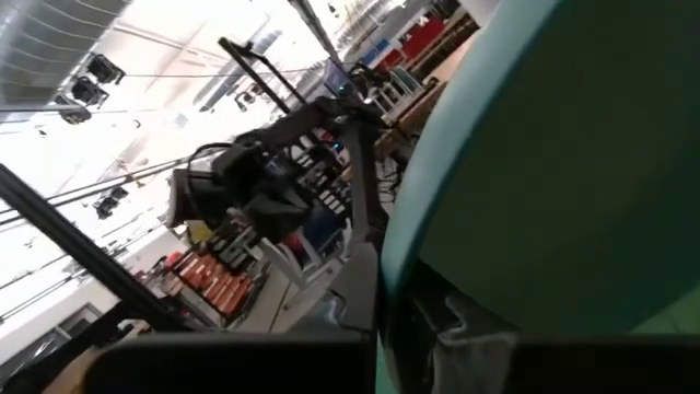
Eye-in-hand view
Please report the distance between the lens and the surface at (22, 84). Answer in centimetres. 239.7 centimetres.
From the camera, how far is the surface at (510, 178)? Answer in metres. 0.120 metres.
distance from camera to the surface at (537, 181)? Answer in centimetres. 12.5 centimetres.
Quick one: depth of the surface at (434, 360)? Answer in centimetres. 6.0 centimetres.
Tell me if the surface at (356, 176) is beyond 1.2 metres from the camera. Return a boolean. False
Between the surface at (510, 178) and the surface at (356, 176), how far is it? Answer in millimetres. 527 millimetres.
